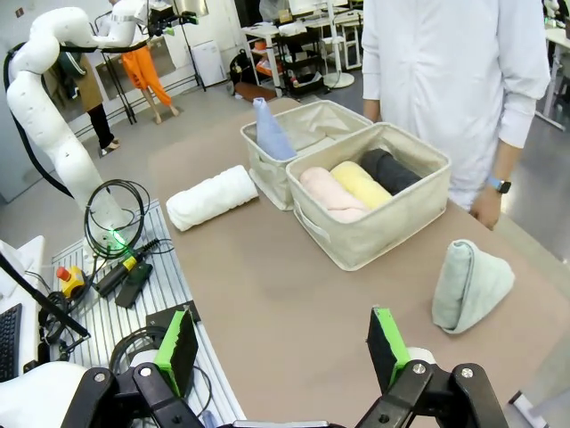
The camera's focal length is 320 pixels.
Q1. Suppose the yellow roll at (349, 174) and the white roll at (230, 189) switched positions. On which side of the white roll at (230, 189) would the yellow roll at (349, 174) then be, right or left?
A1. left

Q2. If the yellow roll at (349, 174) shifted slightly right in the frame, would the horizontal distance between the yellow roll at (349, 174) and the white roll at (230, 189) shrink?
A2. no

